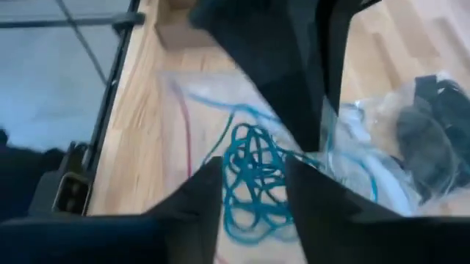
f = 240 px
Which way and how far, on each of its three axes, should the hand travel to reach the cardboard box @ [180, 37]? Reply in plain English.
Shift 3.8 inches left, 2.5 inches up and 12.1 inches forward.

